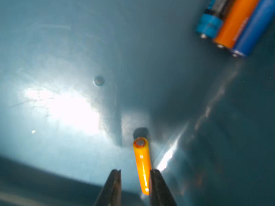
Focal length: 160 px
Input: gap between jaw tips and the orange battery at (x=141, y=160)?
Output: I estimate 1.6 cm.
